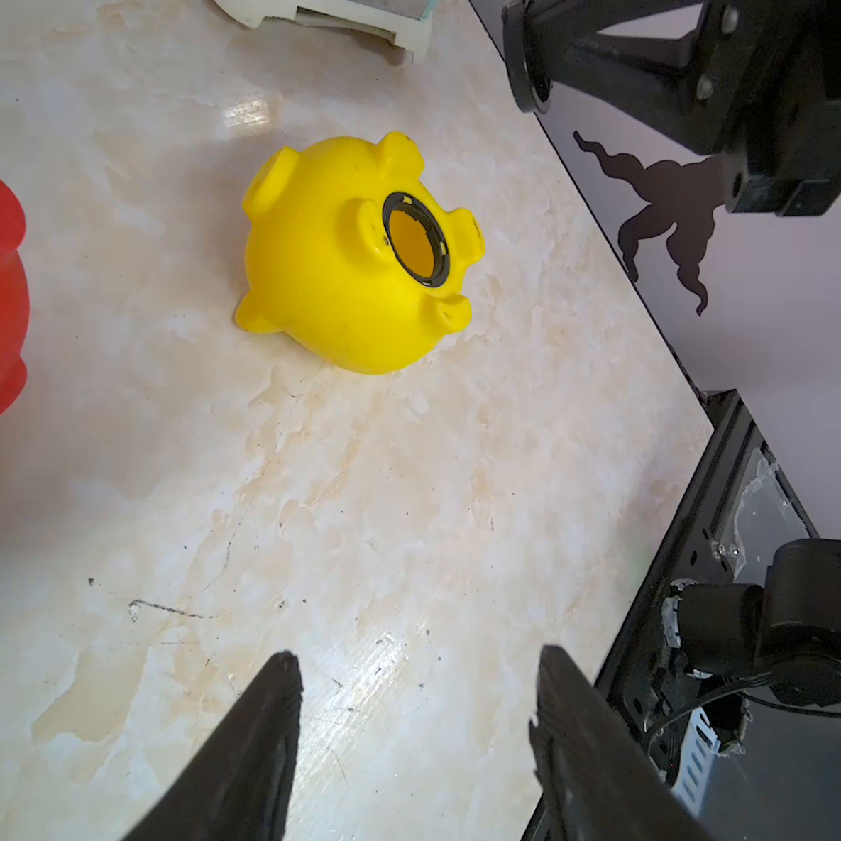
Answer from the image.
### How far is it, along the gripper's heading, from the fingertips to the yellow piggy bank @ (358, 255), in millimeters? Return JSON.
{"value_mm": 145}

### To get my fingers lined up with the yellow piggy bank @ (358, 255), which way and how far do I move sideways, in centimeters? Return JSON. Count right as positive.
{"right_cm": -2.4}

